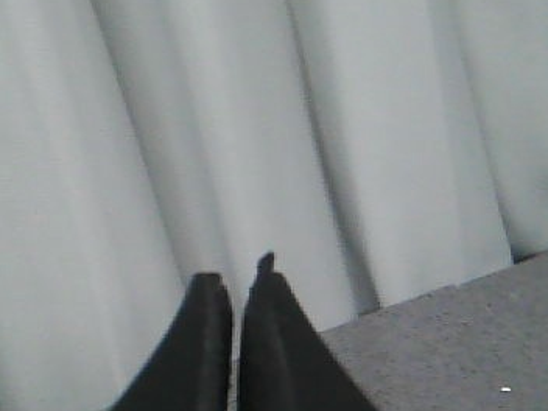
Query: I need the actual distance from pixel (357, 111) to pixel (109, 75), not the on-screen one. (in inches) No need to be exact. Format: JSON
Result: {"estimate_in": 8}
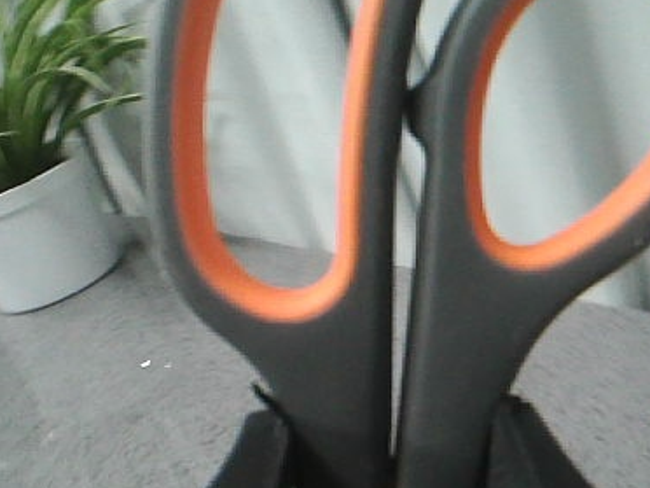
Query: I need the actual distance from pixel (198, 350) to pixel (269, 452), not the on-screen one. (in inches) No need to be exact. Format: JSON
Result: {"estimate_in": 25}
